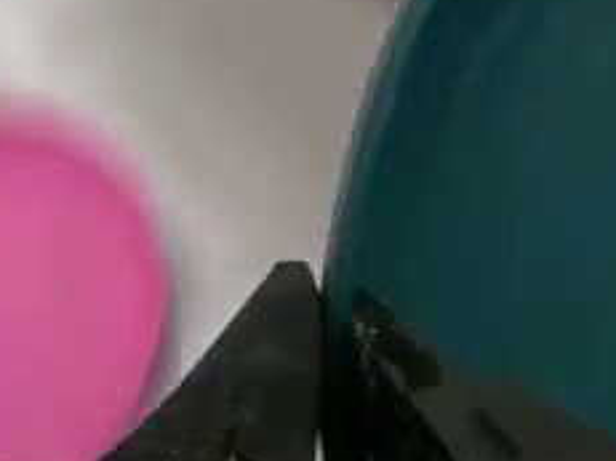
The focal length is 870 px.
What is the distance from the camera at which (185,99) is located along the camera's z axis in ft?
1.41

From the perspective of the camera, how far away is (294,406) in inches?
2.77

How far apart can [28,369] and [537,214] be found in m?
0.27

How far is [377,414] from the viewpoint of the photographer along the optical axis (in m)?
0.08

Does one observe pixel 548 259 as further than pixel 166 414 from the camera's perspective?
Yes

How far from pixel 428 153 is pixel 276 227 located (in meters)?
0.28

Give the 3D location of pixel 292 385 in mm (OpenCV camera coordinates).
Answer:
(-2, 13, 74)

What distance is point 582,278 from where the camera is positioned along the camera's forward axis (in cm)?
13.3

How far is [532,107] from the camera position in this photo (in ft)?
0.41

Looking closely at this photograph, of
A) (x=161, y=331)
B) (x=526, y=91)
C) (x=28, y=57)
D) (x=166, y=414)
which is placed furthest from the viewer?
(x=28, y=57)

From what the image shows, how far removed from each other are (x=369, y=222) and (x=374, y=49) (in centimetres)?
35.0

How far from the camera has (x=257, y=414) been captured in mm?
69

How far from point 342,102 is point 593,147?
1.011 feet

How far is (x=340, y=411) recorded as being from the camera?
0.09m

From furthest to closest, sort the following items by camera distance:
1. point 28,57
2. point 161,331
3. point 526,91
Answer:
1. point 28,57
2. point 161,331
3. point 526,91

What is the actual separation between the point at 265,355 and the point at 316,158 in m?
0.34

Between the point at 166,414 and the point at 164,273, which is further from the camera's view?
the point at 164,273

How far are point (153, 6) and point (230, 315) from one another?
193 millimetres

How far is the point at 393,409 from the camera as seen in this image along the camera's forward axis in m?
0.08

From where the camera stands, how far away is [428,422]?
0.226 feet

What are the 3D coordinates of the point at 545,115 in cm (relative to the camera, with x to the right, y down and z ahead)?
(3.3, -1.7, 12.6)

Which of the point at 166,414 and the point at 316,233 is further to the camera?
the point at 316,233

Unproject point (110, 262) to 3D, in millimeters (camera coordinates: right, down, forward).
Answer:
(-85, 14, 368)
